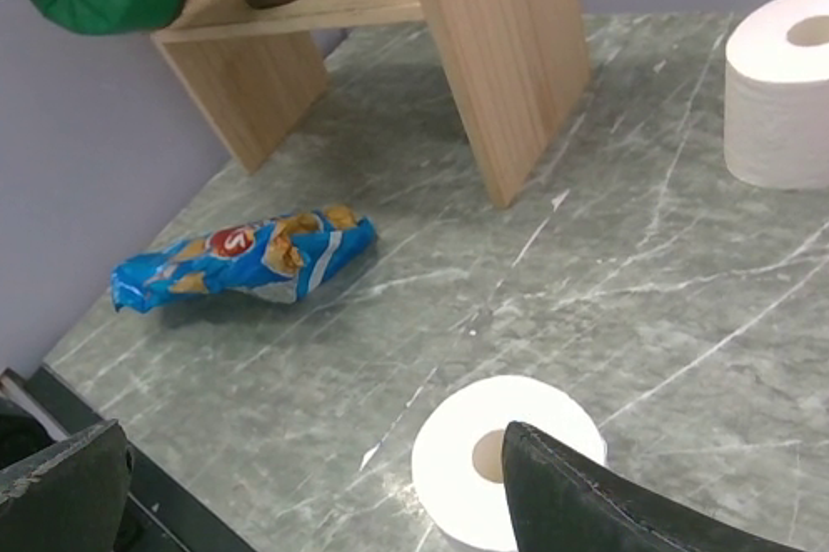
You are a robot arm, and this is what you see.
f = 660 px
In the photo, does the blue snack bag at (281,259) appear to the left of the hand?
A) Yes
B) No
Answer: A) Yes
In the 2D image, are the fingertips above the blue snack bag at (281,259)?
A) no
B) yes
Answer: A) no
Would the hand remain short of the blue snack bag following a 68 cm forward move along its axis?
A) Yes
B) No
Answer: B) No
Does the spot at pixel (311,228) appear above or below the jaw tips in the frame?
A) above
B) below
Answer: A) above
